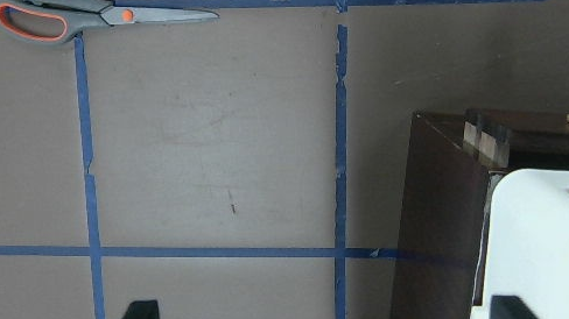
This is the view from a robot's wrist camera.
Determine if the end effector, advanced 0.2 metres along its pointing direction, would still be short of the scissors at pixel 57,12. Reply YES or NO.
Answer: YES
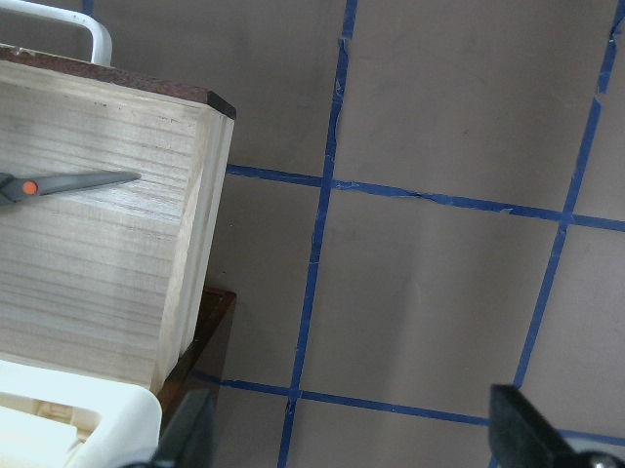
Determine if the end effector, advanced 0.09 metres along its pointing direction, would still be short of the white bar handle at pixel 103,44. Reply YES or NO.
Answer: YES
